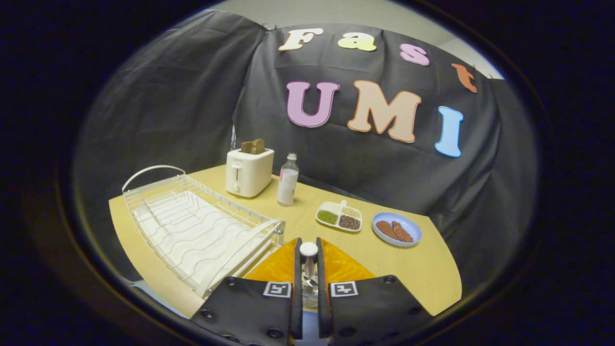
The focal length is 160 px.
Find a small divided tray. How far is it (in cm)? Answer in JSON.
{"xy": [340, 216], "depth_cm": 51.0}
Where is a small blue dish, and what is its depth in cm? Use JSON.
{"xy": [383, 216], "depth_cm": 54.1}
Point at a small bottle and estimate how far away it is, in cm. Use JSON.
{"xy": [289, 172], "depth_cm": 50.9}
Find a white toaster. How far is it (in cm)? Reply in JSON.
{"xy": [248, 166], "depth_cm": 49.8}
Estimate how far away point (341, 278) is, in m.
0.076
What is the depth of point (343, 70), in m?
0.661
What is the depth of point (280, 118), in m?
0.866
